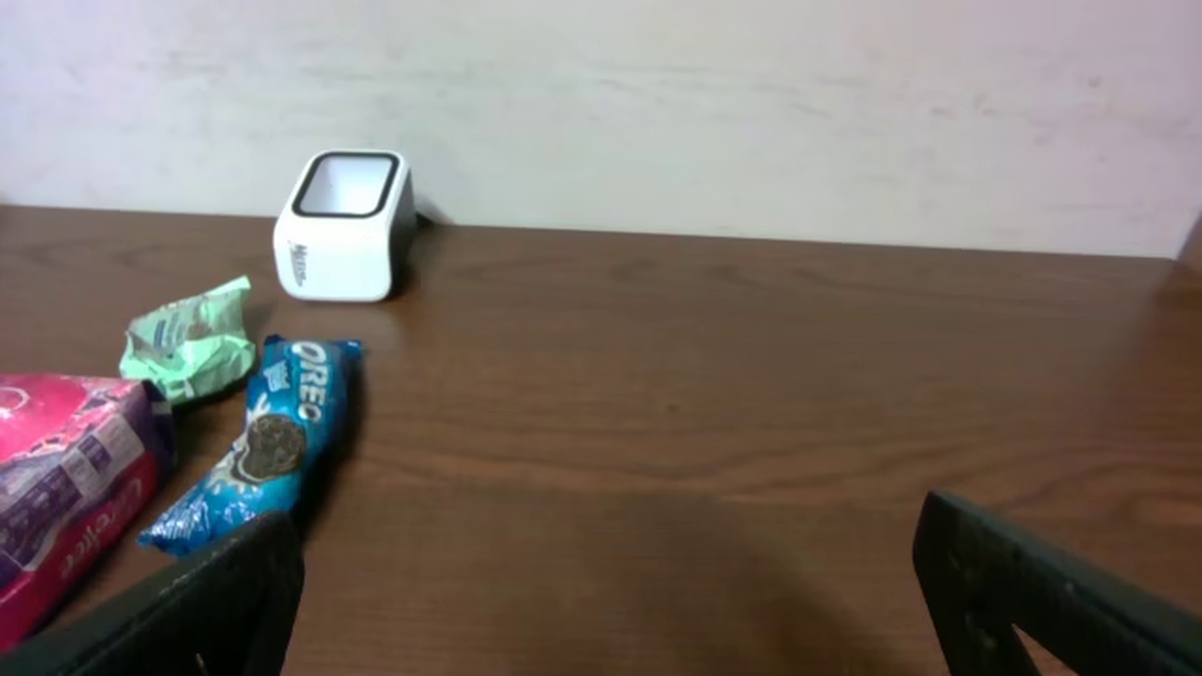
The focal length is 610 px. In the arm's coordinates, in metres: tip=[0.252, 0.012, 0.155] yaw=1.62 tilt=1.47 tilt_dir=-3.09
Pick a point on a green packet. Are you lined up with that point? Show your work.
Green packet: at (190, 348)
Where the gripper would land if lowered vertically: below the image
Error right in the image ≈ -0.238 m
Error up in the image ≈ 0.236 m
Image right, in the arm's axes = (cos(yaw), sin(yaw)) = (cos(1.62), sin(1.62)) = (-0.049, 0.999)
Image up, in the arm's axes = (-sin(yaw), cos(yaw)) = (-0.999, -0.049)
Move = error right × image right + error up × image up = -0.238 × (-0.049, 0.999) + 0.236 × (-0.999, -0.049) = (-0.224, -0.249) m
New position = tip + move = (0.252, 0.012) + (-0.224, -0.249) = (0.028, -0.237) m
Distance to move = √((-0.224)² + (-0.249)²) = 0.335 m
Lined up (within 0.02 m)? 0.335 ≥ 0.02, so no
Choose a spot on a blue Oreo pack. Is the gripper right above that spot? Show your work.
Blue Oreo pack: at (297, 387)
Where the gripper would land if lowered vertically: below the image
Error right in the image ≈ -0.153 m
Error up in the image ≈ 0.191 m
Image right, in the arm's axes = (cos(yaw), sin(yaw)) = (cos(1.62), sin(1.62)) = (-0.049, 0.999)
Image up, in the arm's axes = (-sin(yaw), cos(yaw)) = (-0.999, -0.049)
Move = error right × image right + error up × image up = -0.153 × (-0.049, 0.999) + 0.191 × (-0.999, -0.049) = (-0.183, -0.162) m
New position = tip + move = (0.252, 0.012) + (-0.183, -0.162) = (0.069, -0.150) m
Distance to move = √((-0.183)² + (-0.162)²) = 0.244 m
Lined up (within 0.02 m)? 0.244 ≥ 0.02, so no
